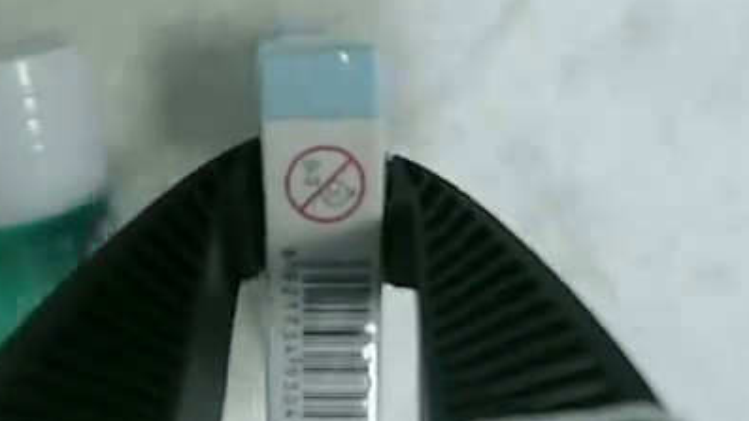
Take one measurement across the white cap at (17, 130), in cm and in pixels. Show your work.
True size: about 2.8 cm
Edge pixels: (5, 54), (33, 219)
Size in pixels = sqrt((33 - 5)^2 + (219 - 54)^2) = 167 px
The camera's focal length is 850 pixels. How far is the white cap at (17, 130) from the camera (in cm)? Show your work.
Depth = focal length * true size / size in pixels = 850 * 2.8 / 167 = 14.3 cm
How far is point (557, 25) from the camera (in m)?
0.17
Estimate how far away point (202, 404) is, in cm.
9.9
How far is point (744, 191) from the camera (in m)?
0.17
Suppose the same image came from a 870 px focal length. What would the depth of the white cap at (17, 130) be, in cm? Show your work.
Depth = focal length * true size / size in pixels = 870 * 2.8 / 167 = 14.6 cm
